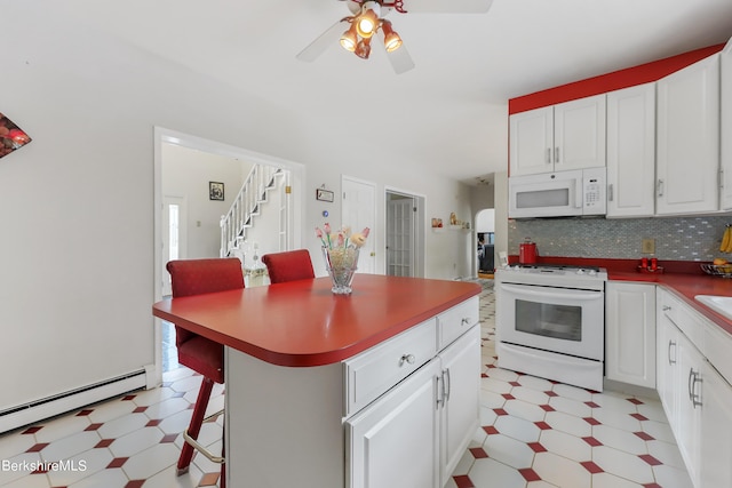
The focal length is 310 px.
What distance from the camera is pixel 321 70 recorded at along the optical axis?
2682 mm

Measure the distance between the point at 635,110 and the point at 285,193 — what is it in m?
3.36

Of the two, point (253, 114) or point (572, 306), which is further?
point (253, 114)

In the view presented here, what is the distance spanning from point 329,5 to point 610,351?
3.06m

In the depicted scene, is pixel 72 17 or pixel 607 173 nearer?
pixel 72 17

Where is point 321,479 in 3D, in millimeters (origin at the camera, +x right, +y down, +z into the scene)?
(-117, 628, 828)

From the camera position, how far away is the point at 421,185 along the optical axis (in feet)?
19.9

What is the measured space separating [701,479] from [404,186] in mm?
4743

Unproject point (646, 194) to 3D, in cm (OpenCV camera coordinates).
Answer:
(215, -38, 238)

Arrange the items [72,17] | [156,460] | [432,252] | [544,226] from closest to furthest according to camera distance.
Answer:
[156,460]
[72,17]
[544,226]
[432,252]

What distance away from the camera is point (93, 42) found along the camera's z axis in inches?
83.6

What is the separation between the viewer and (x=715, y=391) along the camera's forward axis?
114 cm

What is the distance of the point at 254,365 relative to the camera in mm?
962

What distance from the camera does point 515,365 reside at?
2.70 meters

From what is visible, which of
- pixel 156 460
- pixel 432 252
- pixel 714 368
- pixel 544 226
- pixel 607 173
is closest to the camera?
pixel 714 368

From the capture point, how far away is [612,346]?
2.29 meters

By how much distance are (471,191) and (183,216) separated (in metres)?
7.02

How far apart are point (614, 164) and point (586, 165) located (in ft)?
0.62

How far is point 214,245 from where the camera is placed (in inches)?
259

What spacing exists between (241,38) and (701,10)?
297cm

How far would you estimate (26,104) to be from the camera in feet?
6.22

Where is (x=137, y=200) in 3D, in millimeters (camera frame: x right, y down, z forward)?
(-1717, -327, 2338)

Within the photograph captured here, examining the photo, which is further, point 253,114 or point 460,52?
point 253,114
